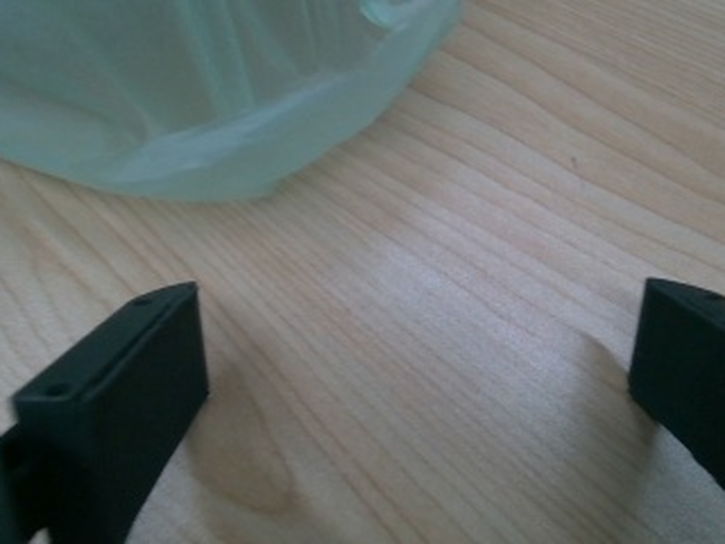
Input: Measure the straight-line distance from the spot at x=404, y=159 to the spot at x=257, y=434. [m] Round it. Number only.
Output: 0.07
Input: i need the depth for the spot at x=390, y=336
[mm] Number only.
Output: 105
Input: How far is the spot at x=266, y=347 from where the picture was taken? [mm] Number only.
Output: 104
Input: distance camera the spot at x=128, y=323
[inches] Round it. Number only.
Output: 3
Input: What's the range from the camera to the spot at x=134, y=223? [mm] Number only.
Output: 120
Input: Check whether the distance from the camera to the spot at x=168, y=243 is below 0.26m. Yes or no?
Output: Yes.
